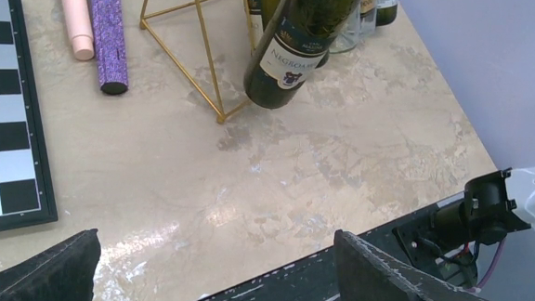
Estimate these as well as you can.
Relative to my gripper, is the green labelled bottle located at (319,1) on the left or the right? Reply in plain English.
Relative to my fingers, the green labelled bottle located at (319,1) is on my right.
How far must I push the gripper forward so the fingertips line up with the green labelled bottle located at (319,1)? Reply in plain English.
The approach-axis offset between the TCP and the green labelled bottle located at (319,1) is 29.3 centimeters.
